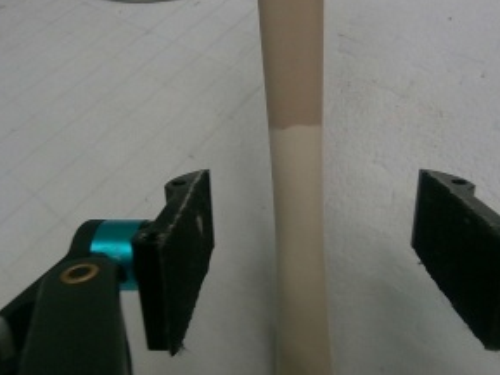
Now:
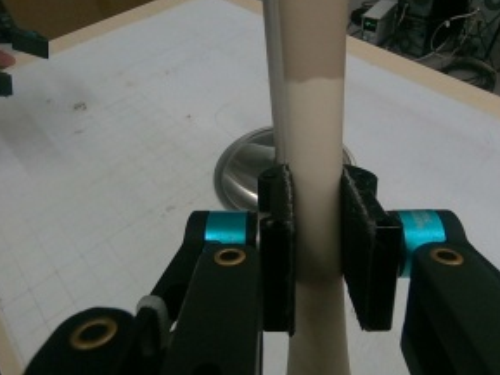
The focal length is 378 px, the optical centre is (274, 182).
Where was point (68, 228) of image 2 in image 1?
out of view
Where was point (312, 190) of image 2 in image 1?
moved
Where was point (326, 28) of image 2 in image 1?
moved
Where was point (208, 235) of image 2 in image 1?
on the gripper
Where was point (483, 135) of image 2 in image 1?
out of view
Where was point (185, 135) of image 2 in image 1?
out of view
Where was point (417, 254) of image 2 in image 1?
on the gripper
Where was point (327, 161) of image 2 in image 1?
moved
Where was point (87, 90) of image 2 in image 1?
out of view
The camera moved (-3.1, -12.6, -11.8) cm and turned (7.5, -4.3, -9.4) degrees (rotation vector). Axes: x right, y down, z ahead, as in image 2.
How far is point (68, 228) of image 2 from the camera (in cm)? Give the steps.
Same point in image 1: out of view, so can't triangulate
Estimated depth ≈ 36.2 cm
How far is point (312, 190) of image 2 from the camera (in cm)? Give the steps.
Same point in image 1: it moved, so can't triangulate
Estimated depth ≈ 9.4 cm
